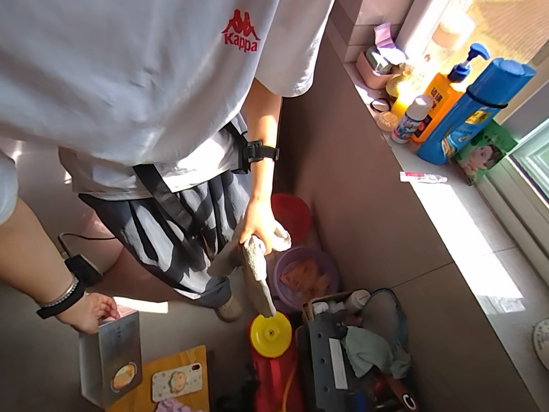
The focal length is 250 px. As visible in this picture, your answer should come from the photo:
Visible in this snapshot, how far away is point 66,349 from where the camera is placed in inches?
45.76

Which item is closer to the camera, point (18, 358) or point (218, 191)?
point (218, 191)

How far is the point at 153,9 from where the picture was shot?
18.6 cm

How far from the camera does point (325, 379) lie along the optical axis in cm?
61.6

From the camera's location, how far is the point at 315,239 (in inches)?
44.47

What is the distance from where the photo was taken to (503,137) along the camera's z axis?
452 millimetres

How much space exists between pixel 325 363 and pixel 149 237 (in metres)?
0.533

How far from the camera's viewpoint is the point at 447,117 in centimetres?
48.9

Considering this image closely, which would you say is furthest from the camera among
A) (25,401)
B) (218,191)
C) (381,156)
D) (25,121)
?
(25,401)

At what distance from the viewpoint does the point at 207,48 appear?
247 mm

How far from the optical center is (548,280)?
443 mm

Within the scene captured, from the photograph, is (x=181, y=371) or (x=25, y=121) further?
(x=181, y=371)

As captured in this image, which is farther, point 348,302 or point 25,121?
point 348,302

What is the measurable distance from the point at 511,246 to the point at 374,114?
1.306ft

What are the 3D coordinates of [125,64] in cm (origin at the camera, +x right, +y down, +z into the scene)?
(-12.6, -12.0, 21.3)

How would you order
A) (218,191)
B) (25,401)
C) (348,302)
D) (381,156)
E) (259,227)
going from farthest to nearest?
(25,401)
(348,302)
(381,156)
(218,191)
(259,227)

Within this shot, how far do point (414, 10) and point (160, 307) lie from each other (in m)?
1.379

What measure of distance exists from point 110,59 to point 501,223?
0.673 metres

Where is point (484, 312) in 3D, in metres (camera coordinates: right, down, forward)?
(0.351, 0.178, 0.422)

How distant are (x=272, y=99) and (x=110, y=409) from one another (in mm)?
982

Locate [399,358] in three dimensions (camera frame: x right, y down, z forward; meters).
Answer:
(0.309, 0.377, 0.624)

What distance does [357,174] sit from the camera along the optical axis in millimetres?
766

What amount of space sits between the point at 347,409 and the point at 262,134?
2.155ft
